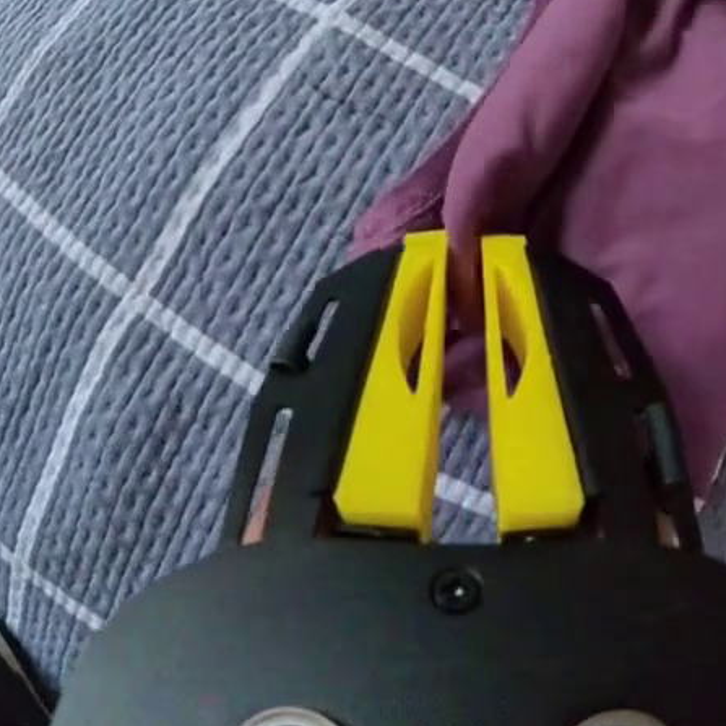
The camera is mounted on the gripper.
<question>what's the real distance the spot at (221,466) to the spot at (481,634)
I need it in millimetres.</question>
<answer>The distance is about 192 mm.</answer>
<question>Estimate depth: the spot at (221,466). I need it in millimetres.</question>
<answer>224 mm.</answer>
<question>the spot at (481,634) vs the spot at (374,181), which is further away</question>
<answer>My answer is the spot at (374,181).</answer>
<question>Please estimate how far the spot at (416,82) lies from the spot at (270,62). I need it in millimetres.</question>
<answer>Close to 82 mm.</answer>
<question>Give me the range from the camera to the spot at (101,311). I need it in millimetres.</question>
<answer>Approximately 222 mm.</answer>
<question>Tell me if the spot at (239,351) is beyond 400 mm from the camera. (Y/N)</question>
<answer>N.</answer>
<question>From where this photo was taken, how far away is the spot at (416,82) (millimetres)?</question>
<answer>207 mm.</answer>
